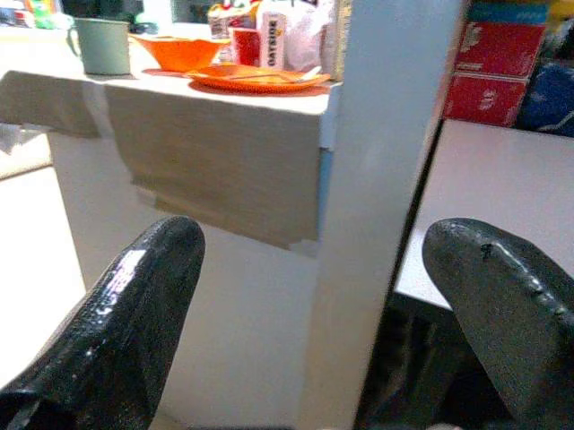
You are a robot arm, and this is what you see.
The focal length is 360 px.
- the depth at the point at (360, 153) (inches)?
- That's 14.8 in.
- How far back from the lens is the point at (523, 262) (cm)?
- About 6.8 cm from the camera.
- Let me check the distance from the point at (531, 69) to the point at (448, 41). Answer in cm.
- ~55.6 cm
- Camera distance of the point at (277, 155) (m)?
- The camera is 0.415 m from the point at (277, 155).
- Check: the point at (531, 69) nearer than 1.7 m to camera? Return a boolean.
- True
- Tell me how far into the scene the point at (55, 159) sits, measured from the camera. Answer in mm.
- Roughly 610 mm.
